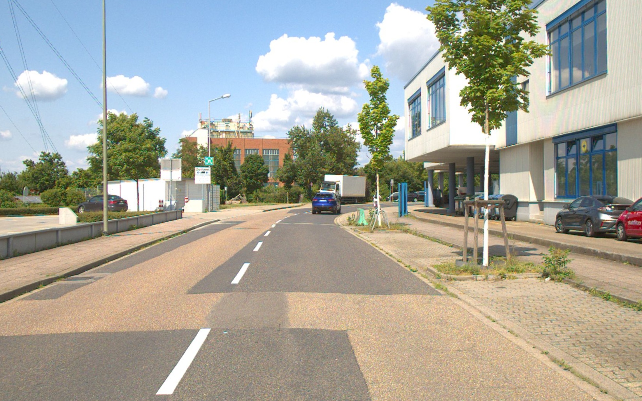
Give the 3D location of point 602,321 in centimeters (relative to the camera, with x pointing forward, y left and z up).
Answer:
(748, -331, -135)

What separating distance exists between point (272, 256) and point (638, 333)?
919cm

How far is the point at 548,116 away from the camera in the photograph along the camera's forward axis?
30825 millimetres

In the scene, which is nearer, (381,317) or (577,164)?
(381,317)

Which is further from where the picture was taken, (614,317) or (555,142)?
(555,142)

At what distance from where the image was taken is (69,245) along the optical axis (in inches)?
665

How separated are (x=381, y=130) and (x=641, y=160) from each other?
385 inches

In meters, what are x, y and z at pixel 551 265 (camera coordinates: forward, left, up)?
(11.93, -4.33, -1.16)

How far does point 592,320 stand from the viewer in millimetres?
7517

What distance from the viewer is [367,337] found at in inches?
255

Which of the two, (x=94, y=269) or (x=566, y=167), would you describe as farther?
(x=566, y=167)

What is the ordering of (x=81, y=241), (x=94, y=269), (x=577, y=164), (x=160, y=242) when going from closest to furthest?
(x=94, y=269)
(x=81, y=241)
(x=160, y=242)
(x=577, y=164)

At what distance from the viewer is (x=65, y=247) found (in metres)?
16.1

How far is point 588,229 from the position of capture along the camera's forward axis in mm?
22584

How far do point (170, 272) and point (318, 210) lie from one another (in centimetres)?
3663

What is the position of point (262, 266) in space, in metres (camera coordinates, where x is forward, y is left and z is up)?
(12.62, 1.18, -1.26)

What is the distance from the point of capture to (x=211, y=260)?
14.0 metres

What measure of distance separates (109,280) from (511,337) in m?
7.07

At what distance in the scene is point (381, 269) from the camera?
41.3 feet

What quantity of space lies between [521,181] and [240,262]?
25.9 meters

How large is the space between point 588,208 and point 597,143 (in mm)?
5476

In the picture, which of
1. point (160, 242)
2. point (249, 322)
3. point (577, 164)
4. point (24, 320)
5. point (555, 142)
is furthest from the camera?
point (555, 142)

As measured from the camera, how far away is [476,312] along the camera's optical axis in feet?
26.9
